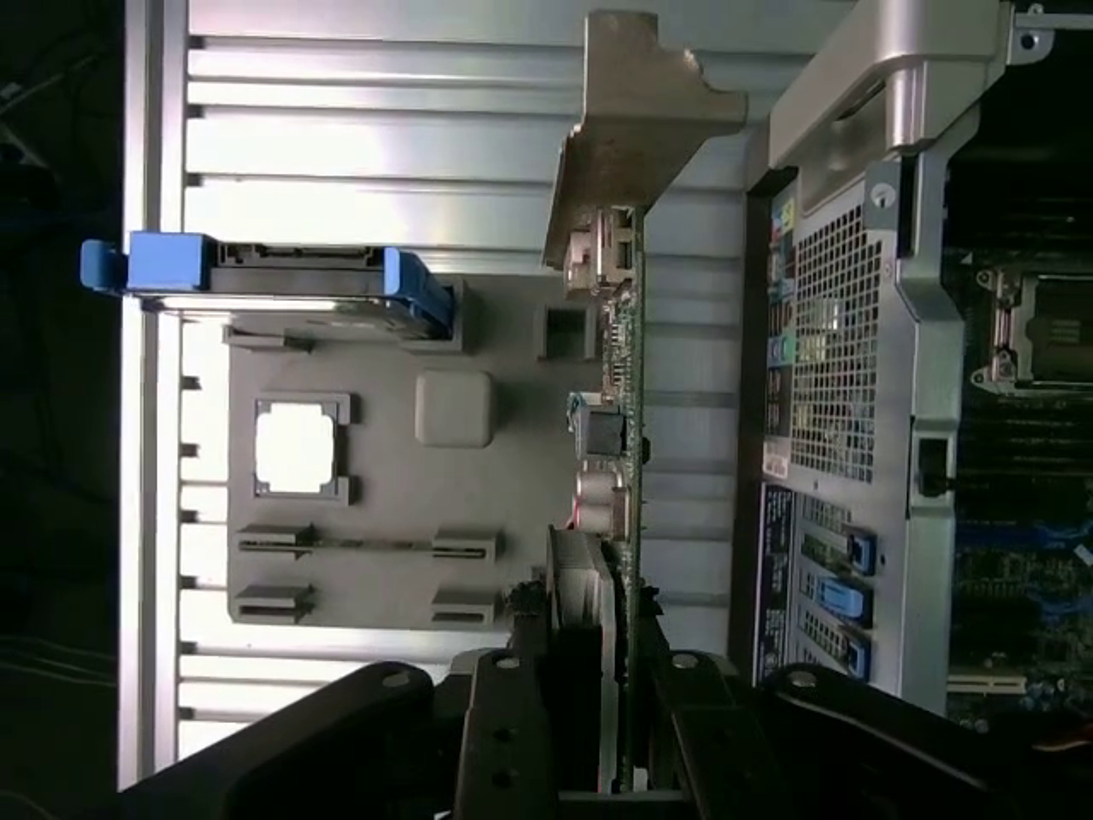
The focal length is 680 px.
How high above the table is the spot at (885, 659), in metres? 0.156 m
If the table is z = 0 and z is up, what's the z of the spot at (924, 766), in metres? 0.311 m
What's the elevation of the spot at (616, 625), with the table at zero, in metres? 0.270 m
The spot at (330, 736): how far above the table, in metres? 0.308 m
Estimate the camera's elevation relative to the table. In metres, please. 0.394 m
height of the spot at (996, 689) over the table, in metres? 0.025 m
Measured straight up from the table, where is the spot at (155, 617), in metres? 0.000 m
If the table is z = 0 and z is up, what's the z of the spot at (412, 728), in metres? 0.299 m
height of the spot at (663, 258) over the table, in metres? 0.000 m
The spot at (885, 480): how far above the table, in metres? 0.149 m
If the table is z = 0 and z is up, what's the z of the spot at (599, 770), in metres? 0.274 m
